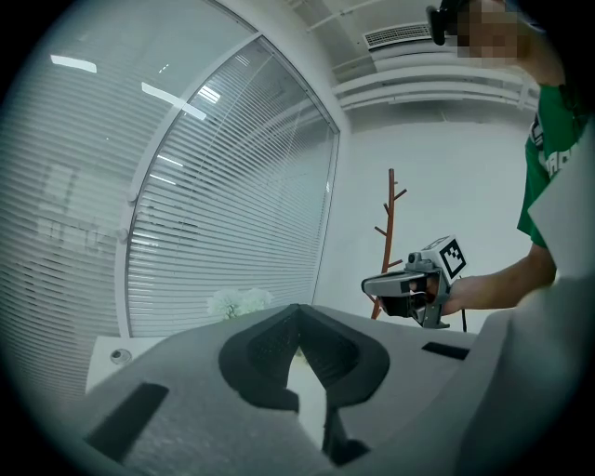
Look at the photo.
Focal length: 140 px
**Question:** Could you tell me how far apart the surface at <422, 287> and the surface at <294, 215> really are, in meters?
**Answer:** approx. 0.75 m

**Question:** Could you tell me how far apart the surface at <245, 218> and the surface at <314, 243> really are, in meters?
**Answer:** approx. 0.62 m

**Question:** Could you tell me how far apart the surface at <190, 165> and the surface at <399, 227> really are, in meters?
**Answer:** approx. 1.39 m

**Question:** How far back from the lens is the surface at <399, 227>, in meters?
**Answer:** approx. 1.03 m

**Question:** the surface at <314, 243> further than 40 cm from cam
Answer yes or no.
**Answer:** yes

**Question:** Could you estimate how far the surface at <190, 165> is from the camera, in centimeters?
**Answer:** approx. 38 cm

